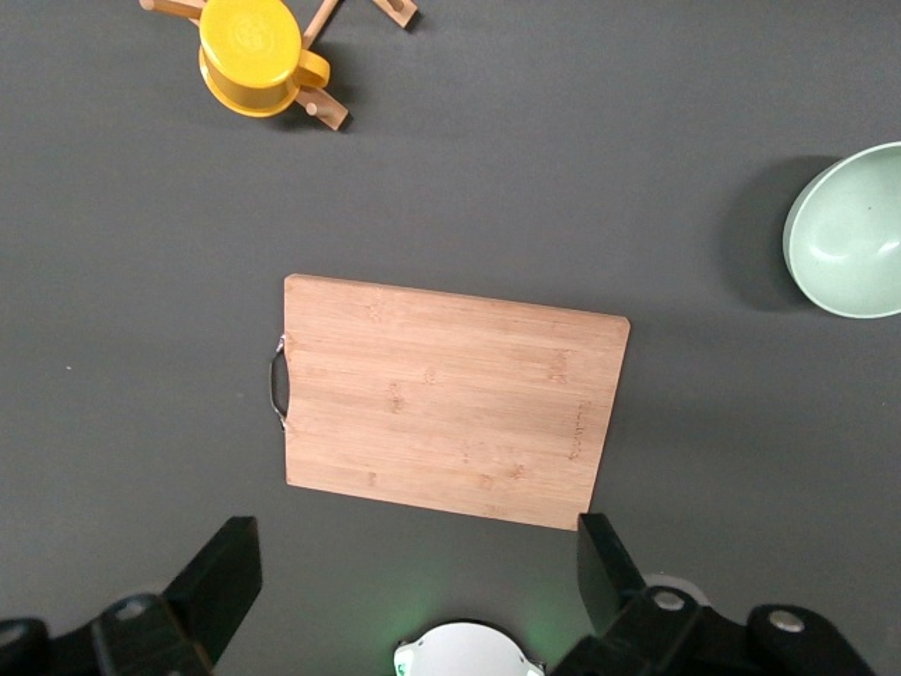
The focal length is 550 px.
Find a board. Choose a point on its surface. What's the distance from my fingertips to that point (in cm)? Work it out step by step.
Where the fingertips would meet: at (420, 550), depth ≈ 16.4 cm
Board: at (465, 404), depth ≈ 54.9 cm
Ahead = object depth - fingertip depth = 54.9 - 16.4 = 38.5 cm
Right of the fingertips ≈ 2.1 cm
Down from the fingertips ≈ -0.1 cm
Straight-line distance = √(ahead² + right² + down²) = √(38.5² + 2.1² + (-0.1)²) = 38.6 cm
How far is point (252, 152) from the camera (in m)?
0.504
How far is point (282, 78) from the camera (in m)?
0.385
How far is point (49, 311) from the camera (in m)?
0.582
